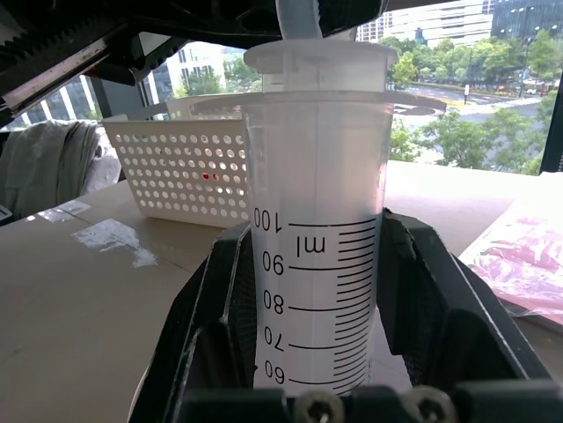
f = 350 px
Along the viewing direction, how far away is point (x=359, y=180) (inches)?
3.1 inches

How far away does point (x=445, y=271) sit from the point where this was shot (inches)?
2.6 inches

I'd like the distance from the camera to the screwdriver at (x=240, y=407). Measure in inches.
No screwdriver visible

Give a pixel on the upright syringe, and its distance along the optical axis in inches.
(x=317, y=229), 3.1 inches

